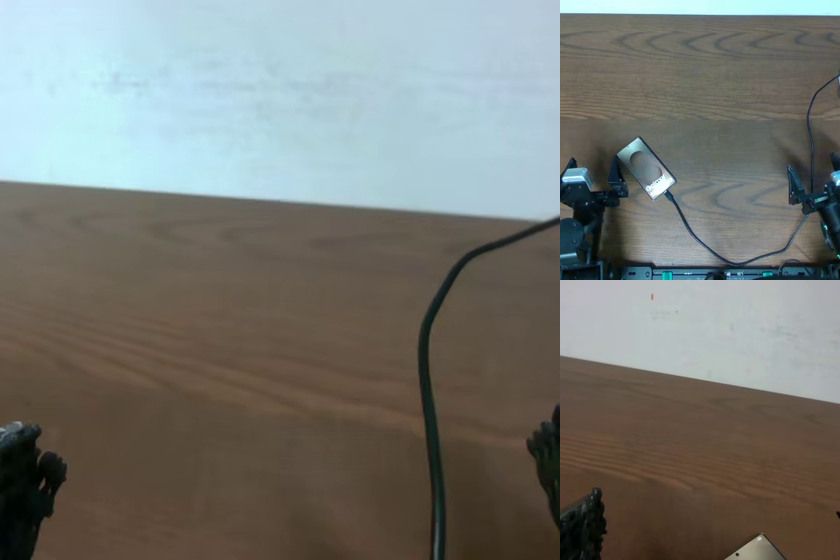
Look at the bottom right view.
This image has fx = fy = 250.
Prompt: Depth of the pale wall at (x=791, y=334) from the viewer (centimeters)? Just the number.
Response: 54.1

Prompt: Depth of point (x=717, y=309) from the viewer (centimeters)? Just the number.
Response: 54.0

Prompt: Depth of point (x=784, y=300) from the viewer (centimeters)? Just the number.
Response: 51.1

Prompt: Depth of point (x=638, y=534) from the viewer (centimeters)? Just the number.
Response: 26.7

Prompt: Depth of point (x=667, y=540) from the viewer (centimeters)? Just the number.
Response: 26.4

